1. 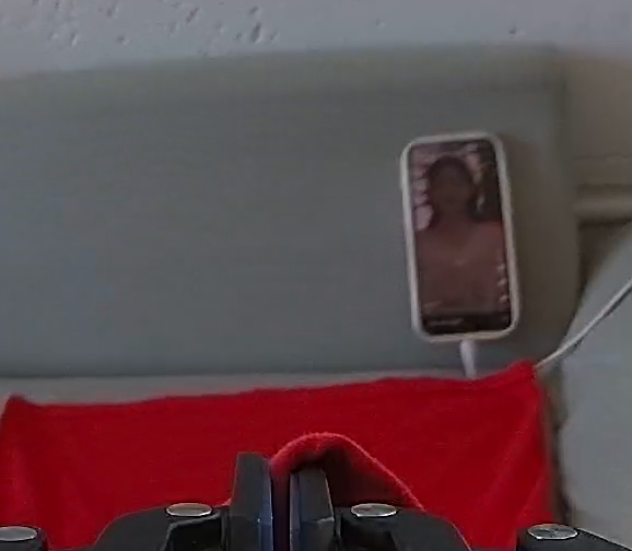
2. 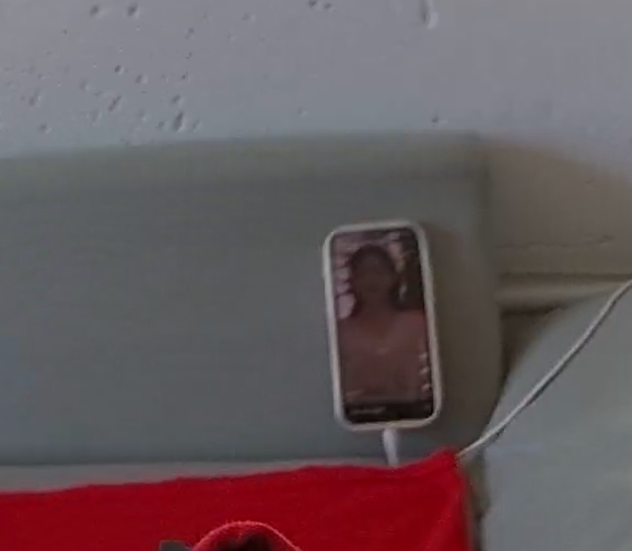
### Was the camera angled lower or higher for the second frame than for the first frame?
Higher

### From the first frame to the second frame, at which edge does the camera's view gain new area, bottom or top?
Top

